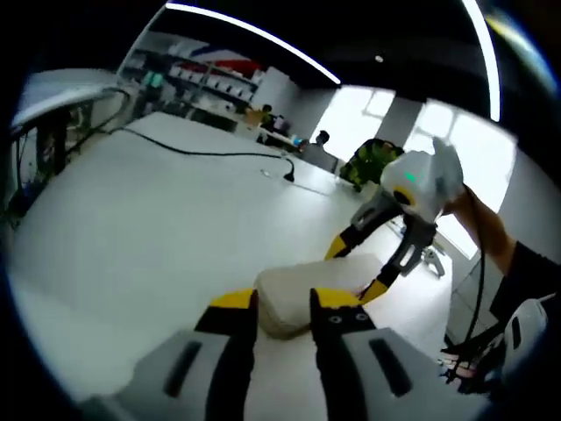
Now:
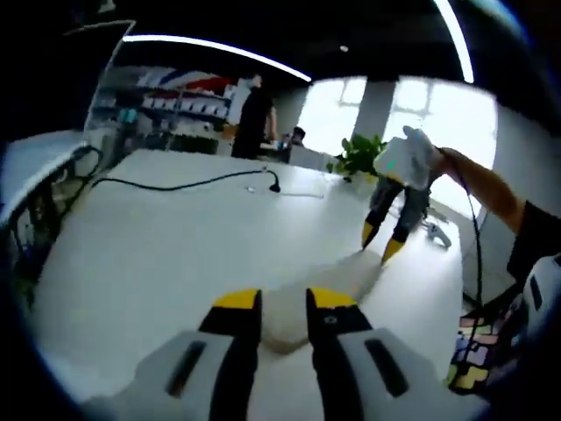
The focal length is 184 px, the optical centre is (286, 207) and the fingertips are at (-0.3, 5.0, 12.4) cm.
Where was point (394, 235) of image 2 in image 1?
[397, 251]
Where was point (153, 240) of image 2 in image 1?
[160, 195]
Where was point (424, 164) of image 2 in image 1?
[450, 187]
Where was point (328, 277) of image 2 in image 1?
[330, 273]
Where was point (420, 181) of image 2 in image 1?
[436, 206]
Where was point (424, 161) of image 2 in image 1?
[452, 184]
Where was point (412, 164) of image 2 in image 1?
[436, 183]
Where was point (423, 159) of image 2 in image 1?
[452, 181]
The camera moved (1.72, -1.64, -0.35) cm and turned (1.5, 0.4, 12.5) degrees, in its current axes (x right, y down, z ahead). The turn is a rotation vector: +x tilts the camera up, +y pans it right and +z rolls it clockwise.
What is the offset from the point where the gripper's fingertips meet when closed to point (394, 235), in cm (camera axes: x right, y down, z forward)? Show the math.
In image 1: (397, 251)
Lens distortion: too large to triangulate
Depth by eye ≈ 23.6 cm
Right of the camera ≈ 16.0 cm
Down from the camera ≈ 4.2 cm
Offset = (right, down, depth) - fingertips = (16.0, 4.2, 23.6) - (-0.3, 5.0, 12.4) = (16.3, -0.8, 11.2) cm
Between the fingers? no
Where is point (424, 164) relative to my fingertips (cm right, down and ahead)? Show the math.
In image 1: (450, 187)
Lens distortion: too large to triangulate
Depth by eye ≈ 16.1 cm
Right of the camera ≈ 15.8 cm
Down from the camera ≈ -4.9 cm
Offset = (right, down, depth) - fingertips = (15.8, -4.9, 16.1) - (-0.3, 5.0, 12.4) = (16.1, -9.9, 3.7) cm
Between the fingers? no
